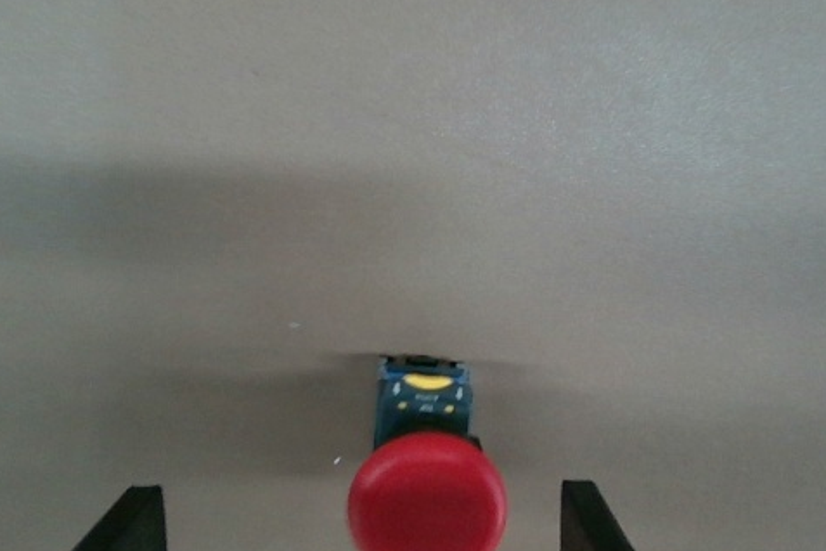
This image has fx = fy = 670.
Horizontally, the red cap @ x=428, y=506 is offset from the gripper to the right.
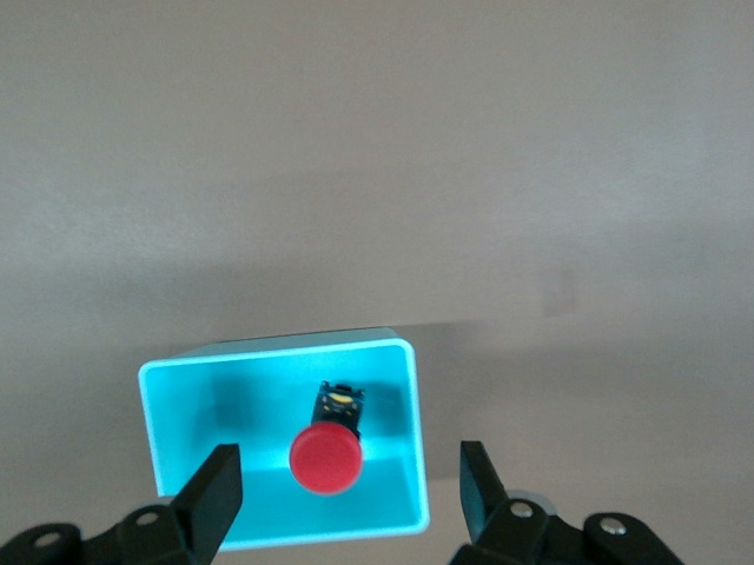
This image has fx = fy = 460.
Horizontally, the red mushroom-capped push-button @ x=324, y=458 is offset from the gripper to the left.
